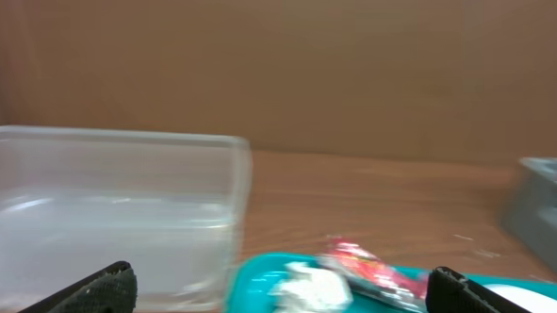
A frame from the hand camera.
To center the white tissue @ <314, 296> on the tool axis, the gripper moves 1.2 inches right and 6.2 inches down.
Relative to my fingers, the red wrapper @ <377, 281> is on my right.
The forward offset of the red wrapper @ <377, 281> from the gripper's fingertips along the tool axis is 6.1 inches.
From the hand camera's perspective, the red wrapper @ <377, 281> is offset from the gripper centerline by 6.4 inches down.
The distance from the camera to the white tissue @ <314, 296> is 11.1 inches.
